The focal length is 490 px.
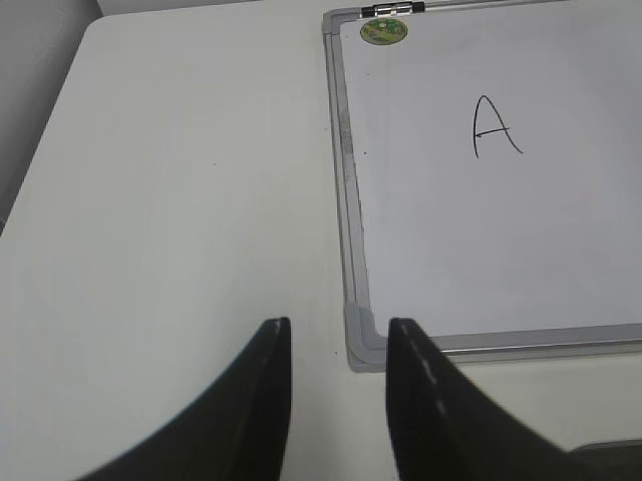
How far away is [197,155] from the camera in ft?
1.636

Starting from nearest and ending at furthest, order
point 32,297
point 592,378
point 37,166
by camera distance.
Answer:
point 592,378, point 32,297, point 37,166

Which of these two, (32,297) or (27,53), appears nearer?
(32,297)

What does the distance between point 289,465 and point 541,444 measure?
280 millimetres

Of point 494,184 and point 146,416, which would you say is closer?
point 146,416

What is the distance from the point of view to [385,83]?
0.538m

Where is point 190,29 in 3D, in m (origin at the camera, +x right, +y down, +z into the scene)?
(-0.170, -0.253, 0.645)

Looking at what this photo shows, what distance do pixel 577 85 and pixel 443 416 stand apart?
528 millimetres

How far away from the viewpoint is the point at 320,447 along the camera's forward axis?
32.2 cm

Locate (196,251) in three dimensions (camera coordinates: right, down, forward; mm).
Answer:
(-108, 23, 426)

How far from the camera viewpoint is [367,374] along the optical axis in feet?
1.144

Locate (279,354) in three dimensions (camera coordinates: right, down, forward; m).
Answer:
(-0.009, 0.027, 0.101)

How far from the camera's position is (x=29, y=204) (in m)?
0.472

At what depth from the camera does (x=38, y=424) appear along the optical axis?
0.343 meters

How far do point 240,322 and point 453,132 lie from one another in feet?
0.897

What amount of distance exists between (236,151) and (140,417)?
261 millimetres

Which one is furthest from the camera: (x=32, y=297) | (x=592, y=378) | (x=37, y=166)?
(x=37, y=166)

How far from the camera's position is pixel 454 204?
1.412 feet

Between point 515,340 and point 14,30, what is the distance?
2.056 ft

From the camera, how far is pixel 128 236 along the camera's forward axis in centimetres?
44.0

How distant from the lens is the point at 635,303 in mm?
363

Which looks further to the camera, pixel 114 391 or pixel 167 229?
pixel 167 229

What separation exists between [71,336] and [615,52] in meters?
0.602
